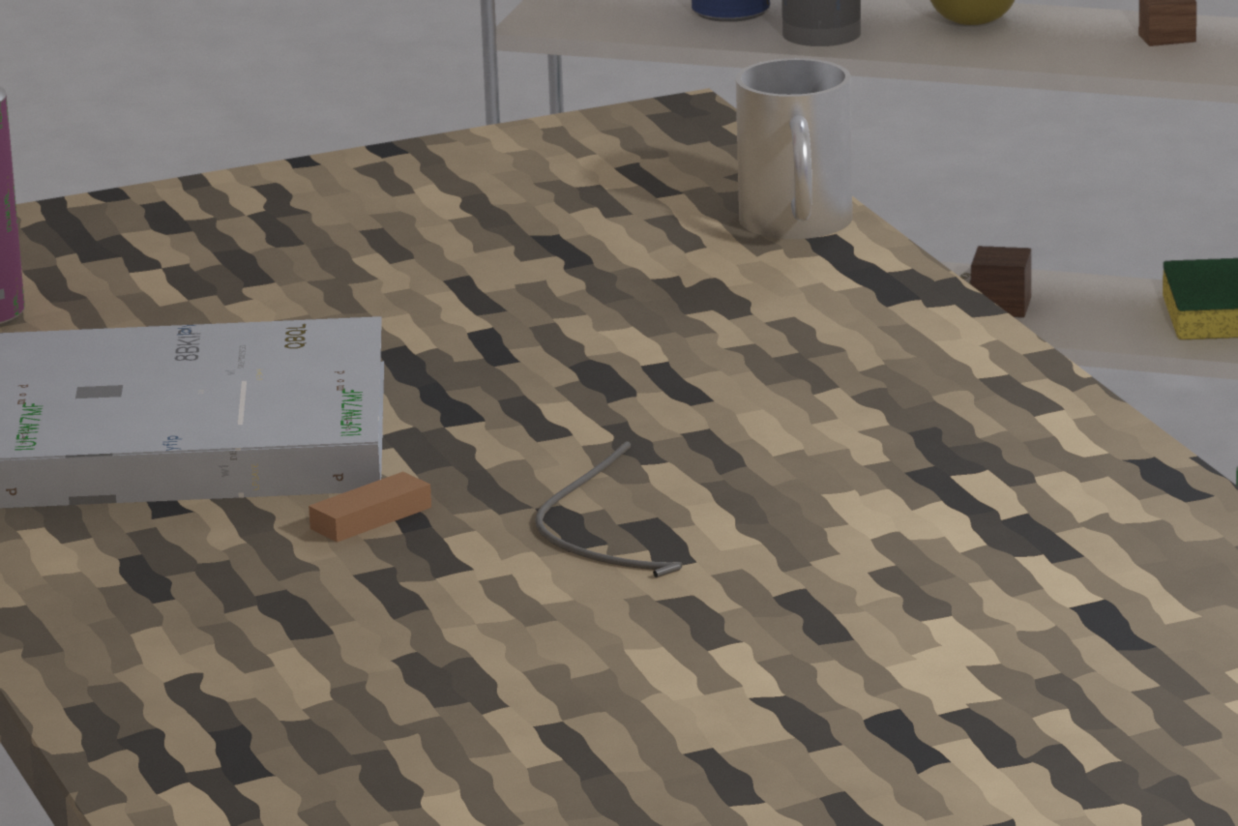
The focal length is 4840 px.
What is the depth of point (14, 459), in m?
2.443
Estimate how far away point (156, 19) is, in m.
5.635
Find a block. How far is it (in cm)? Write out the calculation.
Location: (369, 506)
Endpoints: (310, 528), (429, 485)
Size in the image = √((429 − 310)² + (528 − 485)²) = 127 px
Actual size ≈ 6.5 cm
Distance = focal length × actual size ÷ size in the image = 4840 × 6.5 ÷ 127 = 247.7 cm
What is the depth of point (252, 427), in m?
2.468
